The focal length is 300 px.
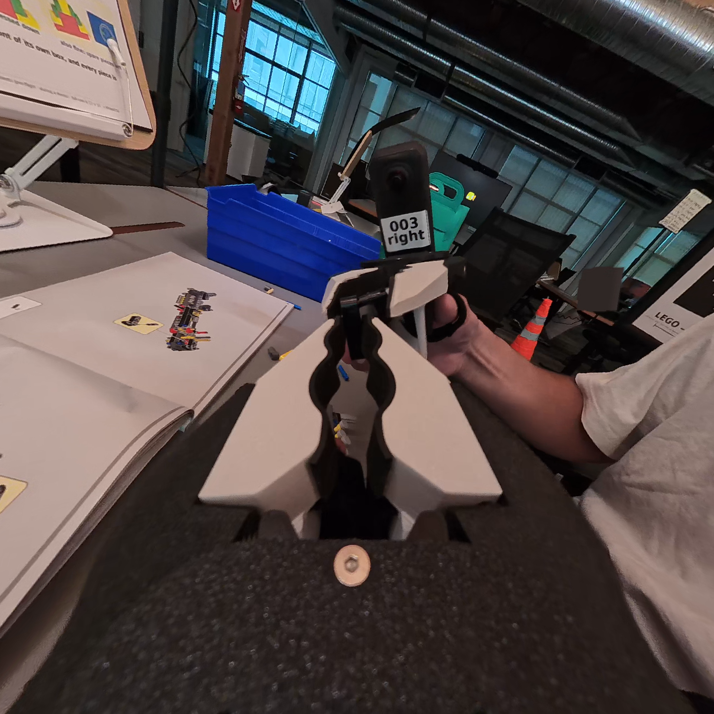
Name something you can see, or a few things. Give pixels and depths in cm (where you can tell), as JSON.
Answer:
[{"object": "blue pin", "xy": [343, 373]}, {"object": "open instruction book", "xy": [127, 347], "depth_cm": 26.2}]

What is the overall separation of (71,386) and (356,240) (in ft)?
1.82

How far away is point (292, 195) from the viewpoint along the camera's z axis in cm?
131.9

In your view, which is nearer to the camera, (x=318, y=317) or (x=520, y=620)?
(x=520, y=620)

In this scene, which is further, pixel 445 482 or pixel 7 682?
pixel 7 682

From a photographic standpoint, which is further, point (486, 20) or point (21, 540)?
point (486, 20)

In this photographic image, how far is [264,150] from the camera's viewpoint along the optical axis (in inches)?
189.70

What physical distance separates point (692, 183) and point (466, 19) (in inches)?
158.90

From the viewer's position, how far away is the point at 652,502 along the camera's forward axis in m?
0.28

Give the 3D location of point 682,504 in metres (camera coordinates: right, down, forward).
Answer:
(0.280, 0.127, 0.258)

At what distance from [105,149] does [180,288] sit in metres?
4.50

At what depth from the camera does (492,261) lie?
4.232 ft

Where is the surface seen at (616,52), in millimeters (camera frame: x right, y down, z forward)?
(2269, -2666, 2620)

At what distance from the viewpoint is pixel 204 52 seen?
15.367 ft

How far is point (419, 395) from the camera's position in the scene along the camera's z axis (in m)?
0.09

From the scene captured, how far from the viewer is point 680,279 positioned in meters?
0.58

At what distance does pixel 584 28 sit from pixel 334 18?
4.36 metres

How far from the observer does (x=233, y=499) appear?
2.50 inches
